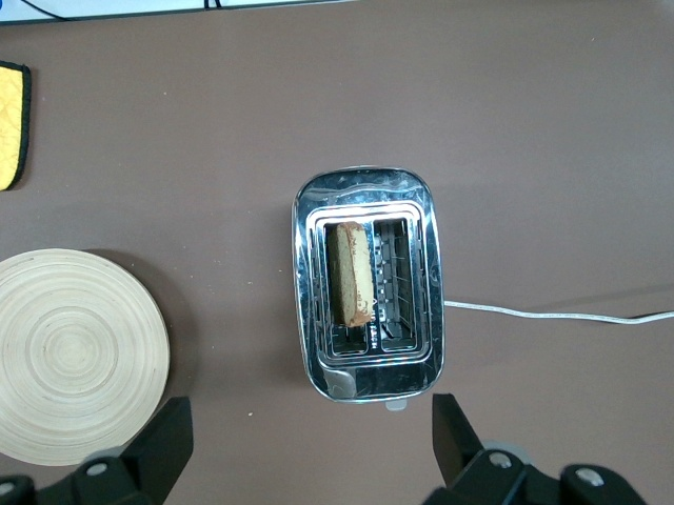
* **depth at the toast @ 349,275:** 41.1 cm
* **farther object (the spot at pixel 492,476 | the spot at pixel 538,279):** The spot at pixel 538,279
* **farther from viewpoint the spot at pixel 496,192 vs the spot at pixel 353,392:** The spot at pixel 496,192
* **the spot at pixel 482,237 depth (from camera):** 60.9 cm
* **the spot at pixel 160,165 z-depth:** 59.7 cm
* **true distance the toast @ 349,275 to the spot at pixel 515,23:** 48.6 cm
